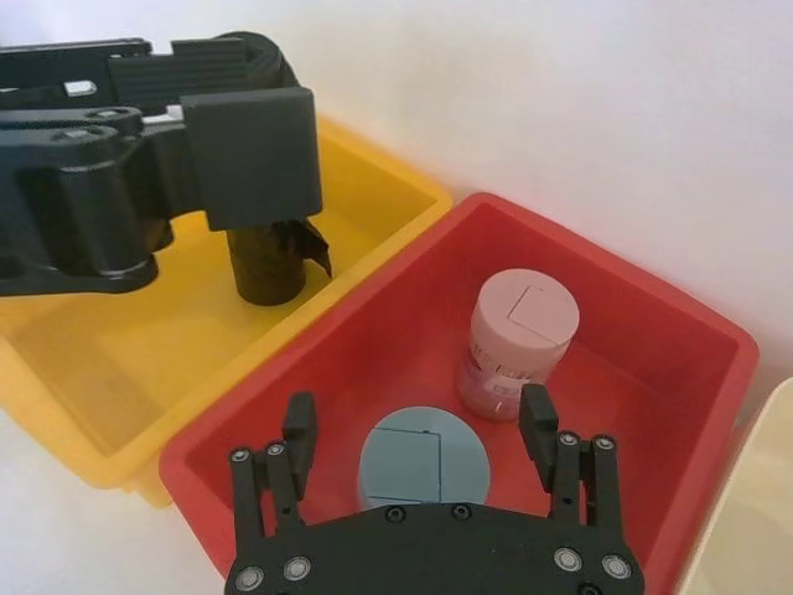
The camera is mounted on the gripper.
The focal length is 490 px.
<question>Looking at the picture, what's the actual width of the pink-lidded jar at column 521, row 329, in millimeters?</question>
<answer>46</answer>
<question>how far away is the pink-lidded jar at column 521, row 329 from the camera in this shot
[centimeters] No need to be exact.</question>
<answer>23</answer>
